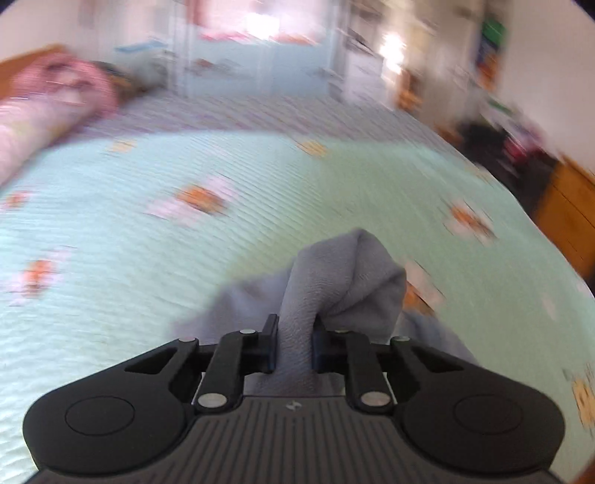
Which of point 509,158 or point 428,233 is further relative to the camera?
point 509,158

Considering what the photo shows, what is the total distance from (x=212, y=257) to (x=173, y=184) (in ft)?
0.82

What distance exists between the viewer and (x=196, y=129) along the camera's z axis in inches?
32.11

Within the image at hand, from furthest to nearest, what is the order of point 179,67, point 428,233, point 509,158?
1. point 179,67
2. point 509,158
3. point 428,233

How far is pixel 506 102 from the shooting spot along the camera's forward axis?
1549mm

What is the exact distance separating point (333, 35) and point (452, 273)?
2.26 metres

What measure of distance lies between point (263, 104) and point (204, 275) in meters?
1.06

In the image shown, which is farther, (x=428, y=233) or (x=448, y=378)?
(x=428, y=233)

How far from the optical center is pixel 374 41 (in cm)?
202.0

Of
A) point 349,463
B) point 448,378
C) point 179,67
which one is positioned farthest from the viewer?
point 179,67

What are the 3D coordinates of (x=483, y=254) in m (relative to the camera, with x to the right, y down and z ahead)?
(0.373, 0.006, 0.447)

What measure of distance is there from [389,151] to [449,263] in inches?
19.86

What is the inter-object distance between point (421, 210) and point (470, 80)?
7.899ft

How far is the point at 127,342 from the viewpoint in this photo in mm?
264

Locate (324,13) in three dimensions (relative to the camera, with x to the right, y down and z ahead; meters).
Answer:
(0.255, -1.919, 1.617)

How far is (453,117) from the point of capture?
208.4 centimetres

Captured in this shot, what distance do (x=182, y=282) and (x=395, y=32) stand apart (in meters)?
3.40

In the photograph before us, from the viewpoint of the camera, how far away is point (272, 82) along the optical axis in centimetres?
201.6

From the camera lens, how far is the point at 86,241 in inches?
14.93

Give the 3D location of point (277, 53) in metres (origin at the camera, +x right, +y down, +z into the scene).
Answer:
(-0.126, -1.614, 1.842)

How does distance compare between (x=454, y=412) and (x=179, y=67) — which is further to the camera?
(x=179, y=67)

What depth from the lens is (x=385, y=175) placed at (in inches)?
25.63

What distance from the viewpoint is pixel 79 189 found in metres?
0.50
